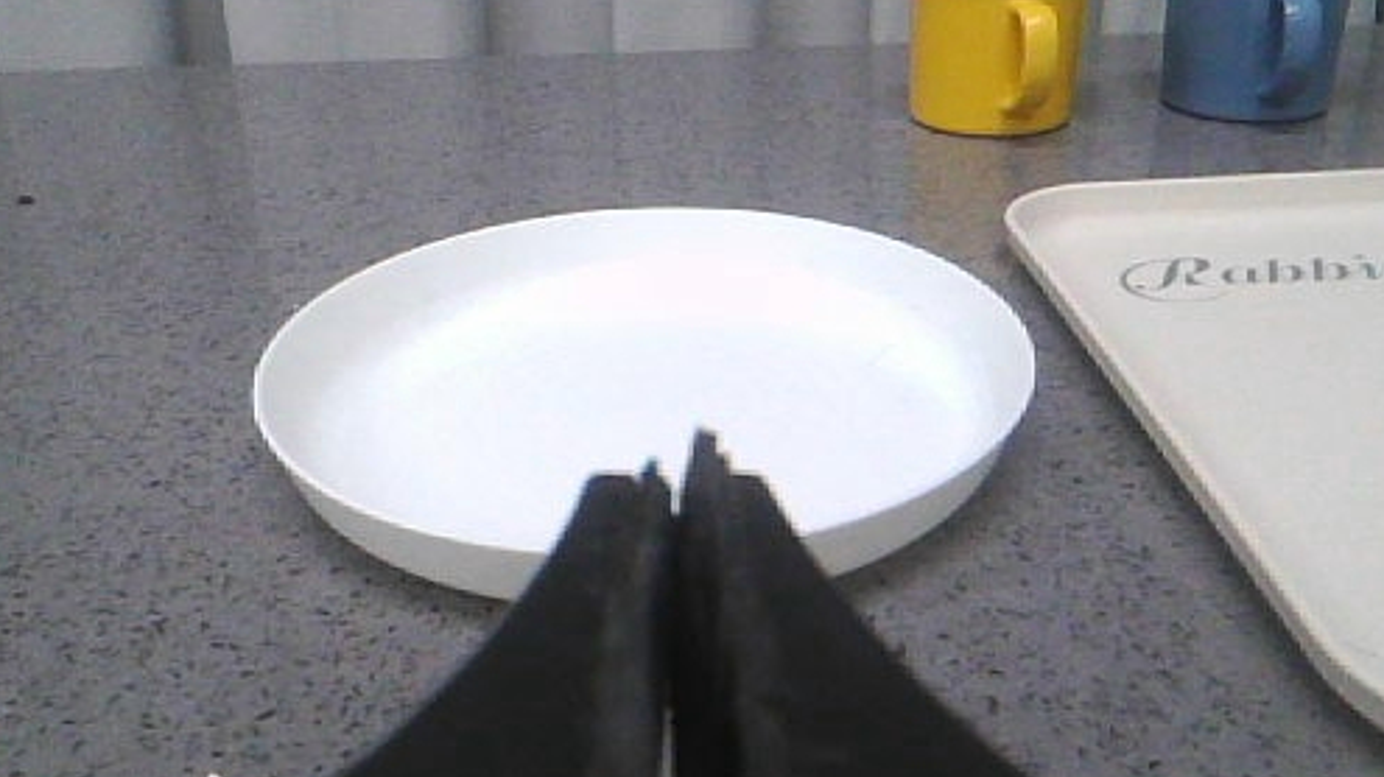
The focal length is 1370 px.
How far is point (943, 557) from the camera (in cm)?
27.8
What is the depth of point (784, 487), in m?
0.302
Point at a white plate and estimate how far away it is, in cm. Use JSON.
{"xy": [624, 361], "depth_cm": 36.7}
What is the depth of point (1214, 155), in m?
0.524
